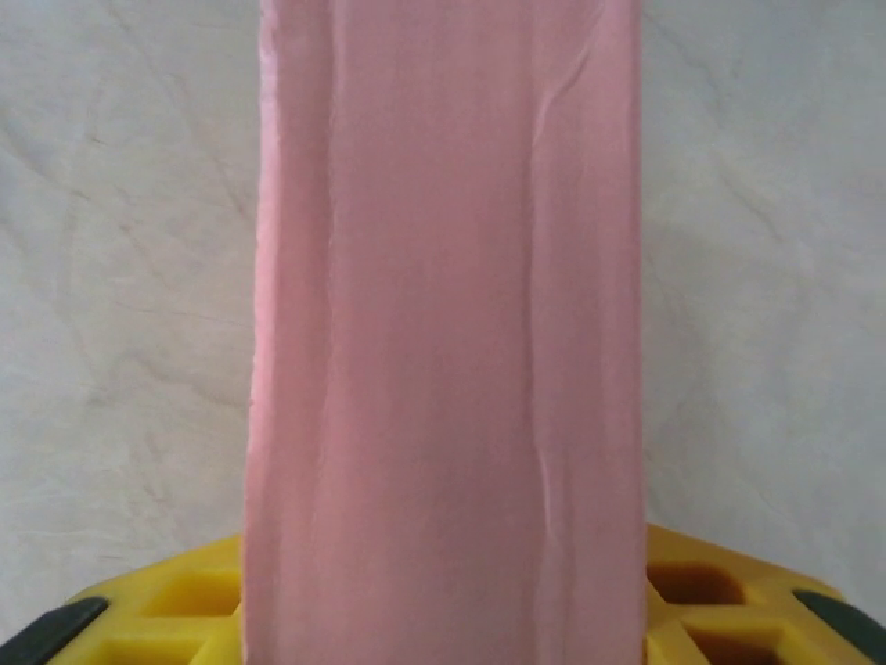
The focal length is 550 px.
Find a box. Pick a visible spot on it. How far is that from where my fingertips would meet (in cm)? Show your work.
Where the fingertips would meet: pixel (445, 539), depth: about 9.3 cm
Box: pixel (443, 347), depth: about 5.3 cm
Ahead = object depth - fingertip depth = 5.3 - 9.3 = -4.0 cm
Right of the fingertips: about -0.1 cm
Down from the fingertips: about -3.4 cm
Total distance = sqrt(ahead^2 + right^2 + down^2) = sqrt((-4.0)^2 + (-0.1)^2 + (-3.4)^2) = 5.3 cm
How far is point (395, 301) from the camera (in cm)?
5.3
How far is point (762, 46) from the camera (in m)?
0.214
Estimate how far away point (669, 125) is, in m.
0.197
